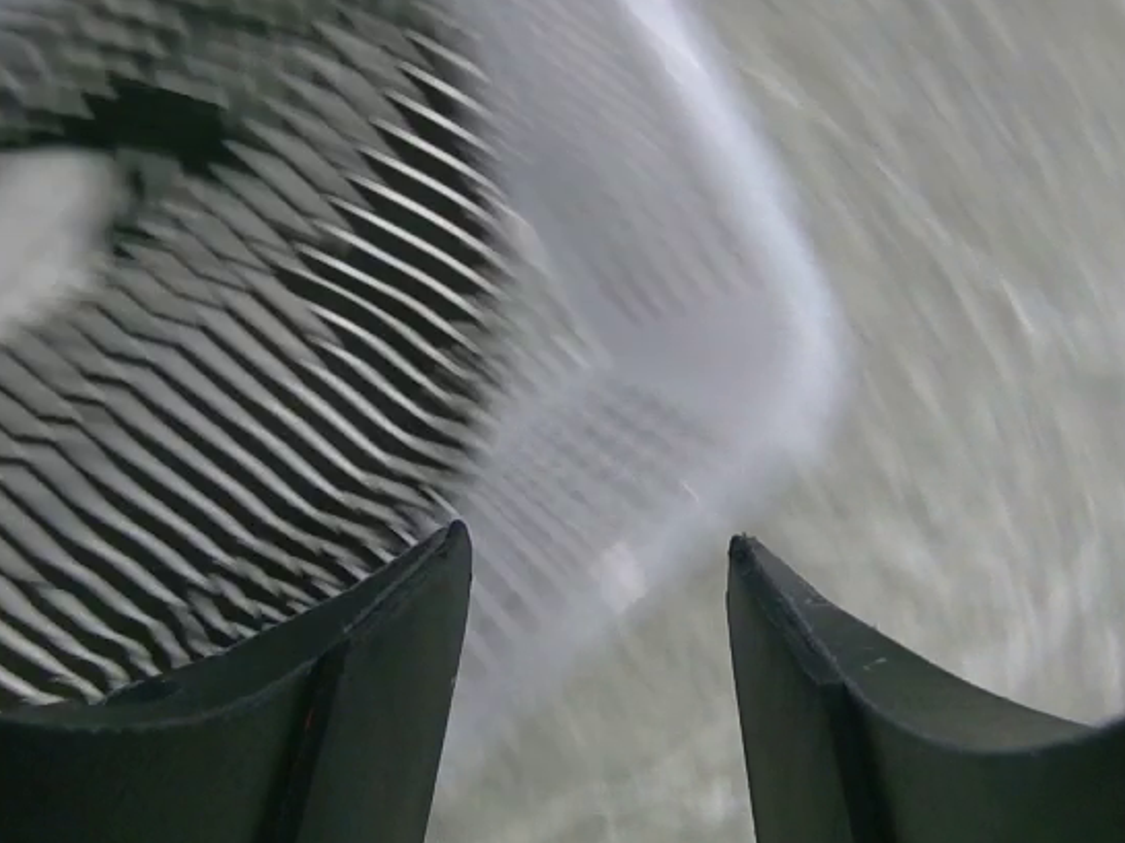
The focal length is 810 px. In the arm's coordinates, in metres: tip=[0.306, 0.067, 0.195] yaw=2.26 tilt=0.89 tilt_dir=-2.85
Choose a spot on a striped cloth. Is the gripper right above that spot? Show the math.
Striped cloth: pixel (227, 427)
Going straight down, the gripper lands at: (415, 465)
Error right in the picture ≈ -0.065 m
Error up in the picture ≈ 0.015 m
Picture right, in the arm's axes = (cos(yaw), sin(yaw)) = (cos(2.26), sin(2.26)) = (-0.636, 0.772)
Picture up, in the arm's axes = (-sin(yaw), cos(yaw)) = (-0.772, -0.636)
Move = error right * picture right + error up * picture up = -0.065 * (-0.636, 0.772) + 0.015 * (-0.772, -0.636) = (0.030, -0.060) m
Target = tip + move = (0.306, 0.067) + (0.030, -0.060) = (0.336, 0.007) m
Length of the move = sqrt(0.030^2 + (-0.060)^2) = 0.067 m
Lined up (within 0.02 m)? 0.067 >= 0.02, so no
